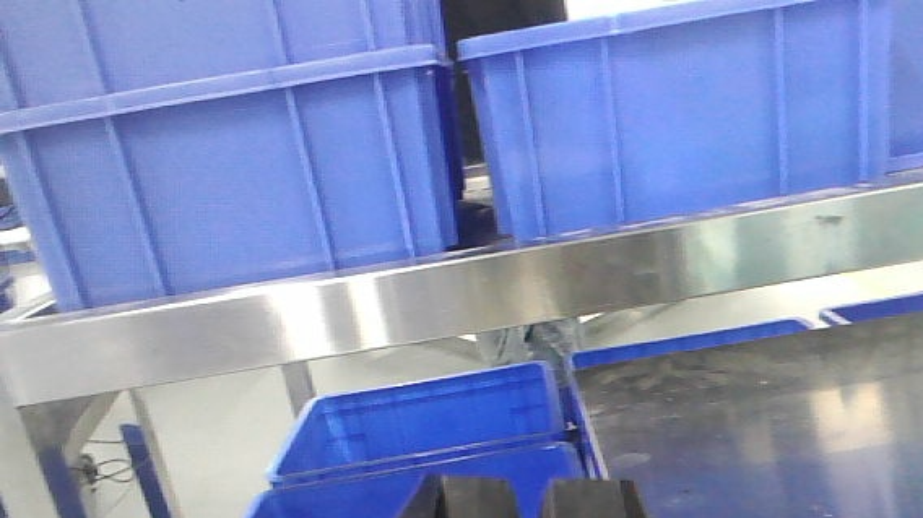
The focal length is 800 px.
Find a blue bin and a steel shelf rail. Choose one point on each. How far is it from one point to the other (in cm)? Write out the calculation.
Blue bin: at (709, 104), depth ≈ 63.6 cm
Steel shelf rail: at (62, 361), depth ≈ 61.2 cm
Offset in the image plane ≈ 53.5 cm
Depth offset = 63.6 - 61.2 = 2.4 cm
Total distance = sqrt(offset in the image plane^2 + depth offset^2) = sqrt(53.5^2 + 2.4^2) = 53.6 cm
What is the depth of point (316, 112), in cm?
60.6
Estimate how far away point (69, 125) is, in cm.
59.6
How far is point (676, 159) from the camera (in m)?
0.65
